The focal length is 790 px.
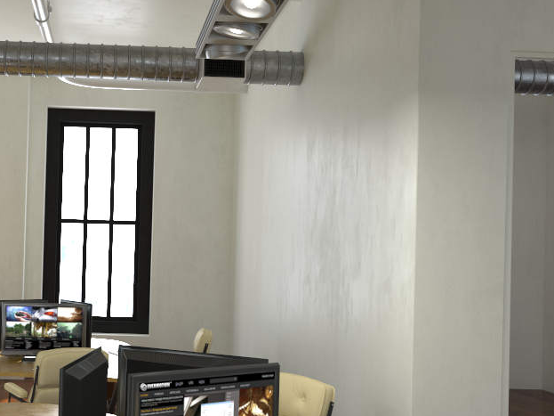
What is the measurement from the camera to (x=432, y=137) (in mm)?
4946

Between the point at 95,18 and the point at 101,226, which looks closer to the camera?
the point at 95,18

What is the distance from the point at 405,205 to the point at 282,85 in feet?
12.8

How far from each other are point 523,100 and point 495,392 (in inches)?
337

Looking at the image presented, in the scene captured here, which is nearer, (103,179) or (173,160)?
(173,160)

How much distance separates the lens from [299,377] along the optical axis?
5042mm

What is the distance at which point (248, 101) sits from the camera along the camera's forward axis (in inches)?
420

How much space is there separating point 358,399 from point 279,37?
454 centimetres

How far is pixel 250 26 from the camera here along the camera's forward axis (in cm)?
398

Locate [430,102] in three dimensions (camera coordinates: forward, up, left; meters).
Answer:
(4.95, 0.61, -0.88)

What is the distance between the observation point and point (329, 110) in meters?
6.81

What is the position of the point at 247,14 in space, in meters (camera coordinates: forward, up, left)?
(3.74, 0.89, 0.14)

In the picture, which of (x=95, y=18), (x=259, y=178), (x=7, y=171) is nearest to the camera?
(x=95, y=18)

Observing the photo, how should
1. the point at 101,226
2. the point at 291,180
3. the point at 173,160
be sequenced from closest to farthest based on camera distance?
the point at 291,180
the point at 173,160
the point at 101,226

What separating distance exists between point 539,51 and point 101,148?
14.9 m

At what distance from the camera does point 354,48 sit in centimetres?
622

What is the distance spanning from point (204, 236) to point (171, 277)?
770mm

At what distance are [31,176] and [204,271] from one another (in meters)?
2.87

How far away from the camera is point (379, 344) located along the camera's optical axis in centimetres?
538

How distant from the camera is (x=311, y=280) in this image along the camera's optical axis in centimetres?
712

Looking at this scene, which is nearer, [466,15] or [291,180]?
[466,15]

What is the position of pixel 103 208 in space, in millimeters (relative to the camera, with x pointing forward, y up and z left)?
(18836, -4, 4194)

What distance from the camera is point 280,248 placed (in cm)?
840
